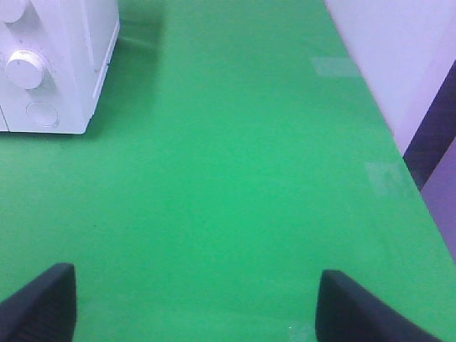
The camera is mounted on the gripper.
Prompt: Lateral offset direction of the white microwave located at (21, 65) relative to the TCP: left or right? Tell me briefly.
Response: The white microwave located at (21, 65) is positioned to the gripper's left.

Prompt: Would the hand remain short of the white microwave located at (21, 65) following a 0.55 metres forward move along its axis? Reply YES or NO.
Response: NO.

